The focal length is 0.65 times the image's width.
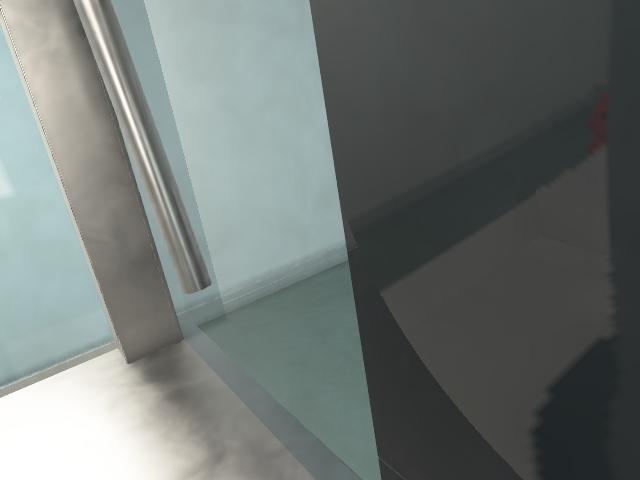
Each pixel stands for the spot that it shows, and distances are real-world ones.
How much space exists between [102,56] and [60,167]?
5.17 inches

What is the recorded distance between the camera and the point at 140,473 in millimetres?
339

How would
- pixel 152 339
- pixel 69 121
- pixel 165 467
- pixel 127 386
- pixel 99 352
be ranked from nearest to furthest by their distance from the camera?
pixel 165 467 → pixel 69 121 → pixel 127 386 → pixel 152 339 → pixel 99 352

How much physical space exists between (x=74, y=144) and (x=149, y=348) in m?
0.246

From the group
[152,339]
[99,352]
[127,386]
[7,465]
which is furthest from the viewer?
[99,352]

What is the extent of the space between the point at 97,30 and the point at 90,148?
0.128 metres

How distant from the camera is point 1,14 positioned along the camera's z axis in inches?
15.11

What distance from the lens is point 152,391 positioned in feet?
1.448

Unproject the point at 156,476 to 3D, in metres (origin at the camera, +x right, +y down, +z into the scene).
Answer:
(-0.129, 0.186, 0.334)

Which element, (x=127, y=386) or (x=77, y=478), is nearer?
(x=77, y=478)

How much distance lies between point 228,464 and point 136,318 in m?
0.233

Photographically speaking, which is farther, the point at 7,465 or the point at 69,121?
the point at 69,121

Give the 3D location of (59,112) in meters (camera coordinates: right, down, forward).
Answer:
(-0.258, -0.126, 0.420)

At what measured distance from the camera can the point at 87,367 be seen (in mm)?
509

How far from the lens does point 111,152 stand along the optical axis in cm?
45.3

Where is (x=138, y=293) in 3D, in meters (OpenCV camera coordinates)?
(-0.211, 0.062, 0.494)

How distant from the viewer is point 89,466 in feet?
1.166

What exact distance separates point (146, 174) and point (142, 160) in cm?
1.3

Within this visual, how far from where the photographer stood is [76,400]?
448 millimetres

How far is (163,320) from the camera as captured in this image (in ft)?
1.695

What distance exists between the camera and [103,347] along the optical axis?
7.655 feet

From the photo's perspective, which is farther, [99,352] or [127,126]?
[99,352]

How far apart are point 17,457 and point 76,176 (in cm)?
26.7
